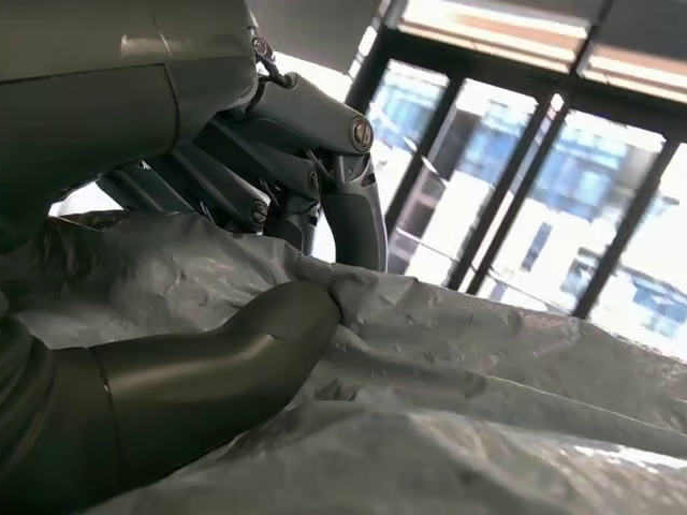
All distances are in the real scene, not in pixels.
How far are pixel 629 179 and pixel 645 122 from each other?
0.257 metres

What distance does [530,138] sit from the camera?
2.314m

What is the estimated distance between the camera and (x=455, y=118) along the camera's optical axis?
248.5 centimetres

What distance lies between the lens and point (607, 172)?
217.9cm

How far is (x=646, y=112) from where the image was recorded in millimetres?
2113

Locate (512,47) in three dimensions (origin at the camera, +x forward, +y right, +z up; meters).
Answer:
(2.339, 0.839, 1.045)

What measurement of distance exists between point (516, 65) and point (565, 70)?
225 mm

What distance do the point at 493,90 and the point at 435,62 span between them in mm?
353

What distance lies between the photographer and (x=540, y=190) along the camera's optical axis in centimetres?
229.7

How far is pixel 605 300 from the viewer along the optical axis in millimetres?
2178

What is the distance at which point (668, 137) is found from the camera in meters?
2.079

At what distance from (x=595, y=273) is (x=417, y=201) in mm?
936

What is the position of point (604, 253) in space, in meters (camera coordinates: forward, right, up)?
(2.184, 1.208, 0.017)

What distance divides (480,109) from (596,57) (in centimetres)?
54.9

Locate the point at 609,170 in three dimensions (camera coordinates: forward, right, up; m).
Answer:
(2.174, 1.222, 0.403)

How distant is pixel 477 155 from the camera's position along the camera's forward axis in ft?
7.974

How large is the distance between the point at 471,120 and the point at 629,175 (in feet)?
2.553

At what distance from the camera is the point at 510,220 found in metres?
2.361
